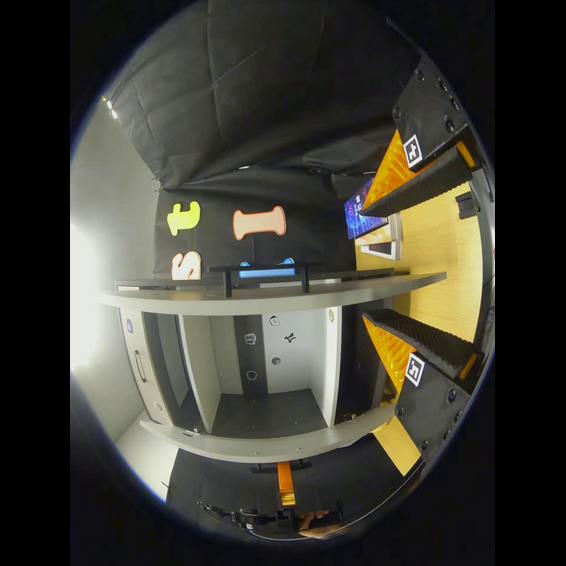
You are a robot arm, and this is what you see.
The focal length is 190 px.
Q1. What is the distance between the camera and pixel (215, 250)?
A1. around 93.5 cm

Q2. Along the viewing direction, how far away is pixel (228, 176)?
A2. around 89.4 cm

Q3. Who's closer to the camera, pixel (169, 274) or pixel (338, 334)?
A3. pixel (338, 334)

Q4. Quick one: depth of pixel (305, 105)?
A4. around 46.8 cm

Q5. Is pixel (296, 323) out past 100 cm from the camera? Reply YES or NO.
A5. NO

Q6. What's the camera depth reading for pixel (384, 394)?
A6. around 51.1 cm

